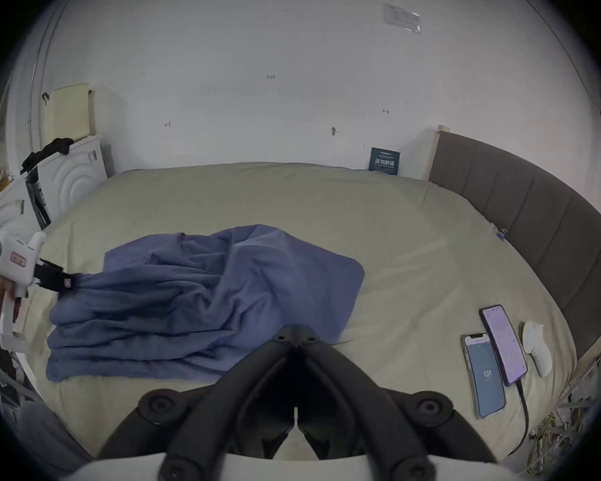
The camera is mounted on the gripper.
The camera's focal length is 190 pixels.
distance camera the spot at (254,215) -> Its depth is about 46.4 cm.
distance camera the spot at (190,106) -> Its depth is about 81.1 cm.
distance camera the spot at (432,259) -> Its depth is about 35.4 cm.
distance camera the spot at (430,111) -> Its depth is about 77.9 cm.
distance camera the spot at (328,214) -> Its depth is about 48.2 cm.
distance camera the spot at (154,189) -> Its depth is about 61.8 cm.
